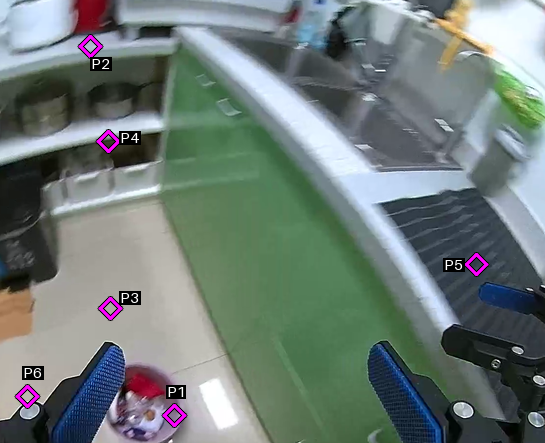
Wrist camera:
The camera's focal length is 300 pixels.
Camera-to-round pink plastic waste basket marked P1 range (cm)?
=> 61.0 centimeters
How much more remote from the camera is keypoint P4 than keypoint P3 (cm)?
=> 25.9 centimeters
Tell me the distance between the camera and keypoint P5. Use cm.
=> 38.0 centimeters
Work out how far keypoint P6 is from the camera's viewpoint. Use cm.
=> 61.4 centimeters
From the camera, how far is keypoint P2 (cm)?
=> 68.7 centimeters
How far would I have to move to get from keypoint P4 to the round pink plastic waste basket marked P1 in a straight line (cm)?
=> 117.5 centimeters
